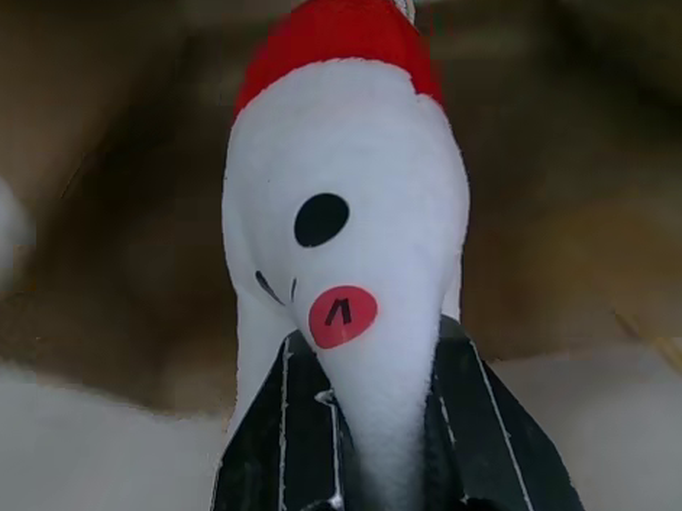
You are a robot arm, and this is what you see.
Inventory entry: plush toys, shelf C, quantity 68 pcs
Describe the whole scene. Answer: A white plush toy with a red top, a black oval eye and a pinkish-red oval patch fills the middle of the view. Two dark gripper fingers hold it from either side at the bottom. Behind it is a blurry brown area, with pale grey surfaces in the lower corners.
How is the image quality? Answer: The image is dim and somewhat soft, with a blurry background.
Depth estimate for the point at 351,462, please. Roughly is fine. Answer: 0.06 metres
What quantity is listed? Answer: 68 pcs
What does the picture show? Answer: A white plush toy with a red top and a simple face is held between two dark gripper fingers.
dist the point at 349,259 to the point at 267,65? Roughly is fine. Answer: 0.05 metres
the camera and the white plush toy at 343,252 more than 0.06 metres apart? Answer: yes
